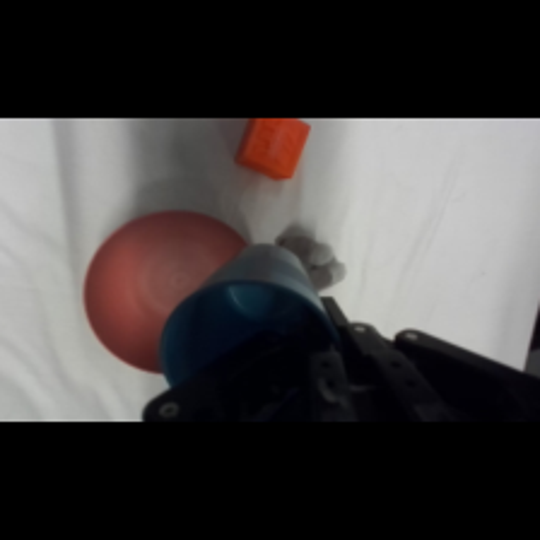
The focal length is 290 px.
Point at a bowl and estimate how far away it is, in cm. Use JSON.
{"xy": [143, 288], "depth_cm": 33.4}
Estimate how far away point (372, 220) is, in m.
0.40
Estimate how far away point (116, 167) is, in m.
0.30
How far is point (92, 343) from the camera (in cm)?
34.4
